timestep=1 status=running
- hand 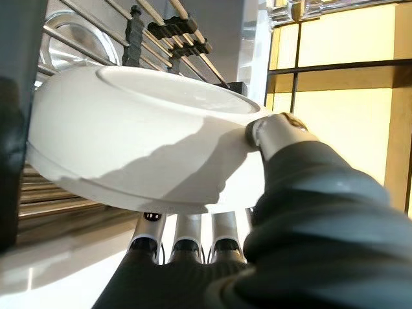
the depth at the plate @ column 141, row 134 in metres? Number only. 0.095
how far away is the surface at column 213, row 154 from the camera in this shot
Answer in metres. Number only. 0.100
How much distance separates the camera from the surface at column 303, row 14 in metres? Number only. 0.449
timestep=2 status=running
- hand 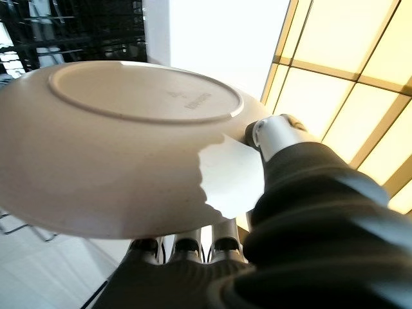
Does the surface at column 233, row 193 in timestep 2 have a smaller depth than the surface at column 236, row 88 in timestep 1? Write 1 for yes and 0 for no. 1
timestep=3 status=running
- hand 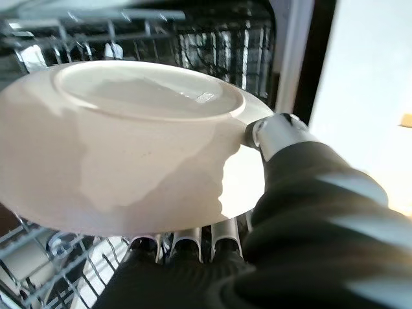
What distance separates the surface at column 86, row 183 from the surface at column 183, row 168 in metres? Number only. 0.042
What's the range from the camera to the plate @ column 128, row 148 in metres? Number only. 0.089
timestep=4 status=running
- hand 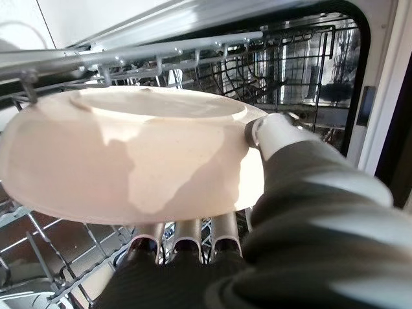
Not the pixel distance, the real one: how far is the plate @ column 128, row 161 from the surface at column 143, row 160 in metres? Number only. 0.006
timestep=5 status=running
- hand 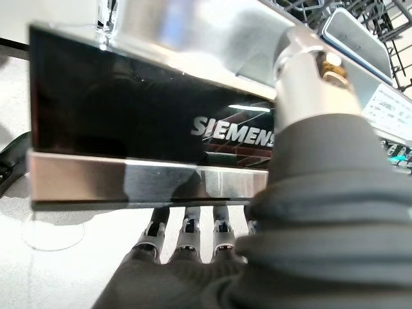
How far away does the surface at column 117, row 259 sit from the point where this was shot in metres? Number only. 0.548
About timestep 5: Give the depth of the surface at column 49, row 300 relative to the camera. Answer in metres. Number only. 0.466
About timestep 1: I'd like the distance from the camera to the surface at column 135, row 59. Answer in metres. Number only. 0.239
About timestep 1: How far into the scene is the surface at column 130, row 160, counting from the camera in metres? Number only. 0.096
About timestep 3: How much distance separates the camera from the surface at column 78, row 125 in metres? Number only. 0.091
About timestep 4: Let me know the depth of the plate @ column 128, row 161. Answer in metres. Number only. 0.087
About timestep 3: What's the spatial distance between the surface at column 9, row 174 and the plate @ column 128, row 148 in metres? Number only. 0.053
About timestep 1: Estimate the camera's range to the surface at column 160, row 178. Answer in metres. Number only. 0.097
